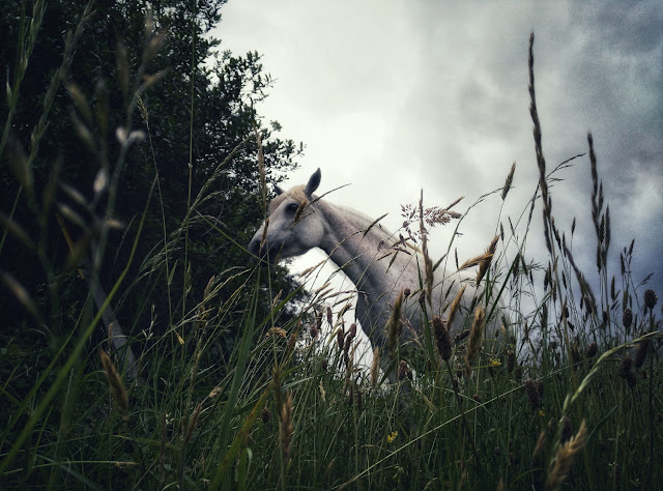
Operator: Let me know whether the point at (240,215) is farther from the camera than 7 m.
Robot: no
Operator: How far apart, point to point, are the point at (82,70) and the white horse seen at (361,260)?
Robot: Approximately 2.27 m.
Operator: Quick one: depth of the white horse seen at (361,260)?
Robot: About 3.36 m.
